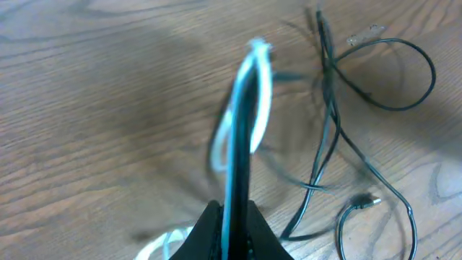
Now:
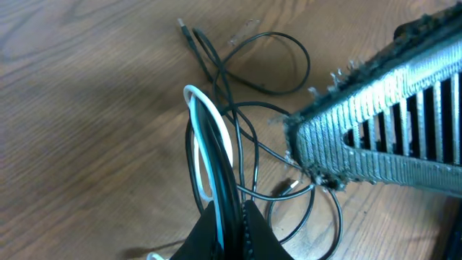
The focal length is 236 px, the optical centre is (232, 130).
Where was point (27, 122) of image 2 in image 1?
[154, 56]
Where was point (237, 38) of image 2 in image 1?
[357, 39]
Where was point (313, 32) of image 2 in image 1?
[437, 56]
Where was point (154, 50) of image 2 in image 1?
[276, 26]
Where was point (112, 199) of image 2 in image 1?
[207, 151]
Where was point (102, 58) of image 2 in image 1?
[229, 18]
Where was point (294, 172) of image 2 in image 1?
[377, 189]
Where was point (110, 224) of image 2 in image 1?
[199, 172]
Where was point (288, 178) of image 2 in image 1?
[369, 193]
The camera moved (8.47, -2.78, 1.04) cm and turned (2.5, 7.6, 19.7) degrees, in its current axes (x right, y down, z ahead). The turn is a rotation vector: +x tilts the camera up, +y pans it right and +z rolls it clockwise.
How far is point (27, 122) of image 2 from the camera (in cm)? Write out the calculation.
In image 1: (154, 56)
Lens distortion: small
Corrected for the turn = (154, 56) rotated by (-2.5, -7.6, -19.7) degrees = (99, 100)
Shift in x = 99 − 27 = 72 px
Pixels from centre = 99 − 232 = -133 px
Depth = (focal length × move right − pixels from centre × move ahead) ÷ shift = (236 × 8.47 − (-133) × 1.04) ÷ 72 = (1998.92 − (-138.32)) ÷ 72 = 2137.24 ÷ 72 = 29.7 cm
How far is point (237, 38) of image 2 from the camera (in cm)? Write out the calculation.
In image 1: (357, 39)
Lens distortion: small
Corrected for the turn = (357, 39) rotated by (-2.5, -7.6, -19.7) degrees = (285, 26)
Shift in x = 285 − 237 = 48 px
Pixels from centre = 285 − 232 = 53 px
Depth = (focal length × move right − pixels from centre × move ahead) ÷ shift = (236 × 8.47 − 53 × 1.04) ÷ 48 = (1998.92 − 55.12) ÷ 48 = 1943.8 ÷ 48 = 40.5 cm
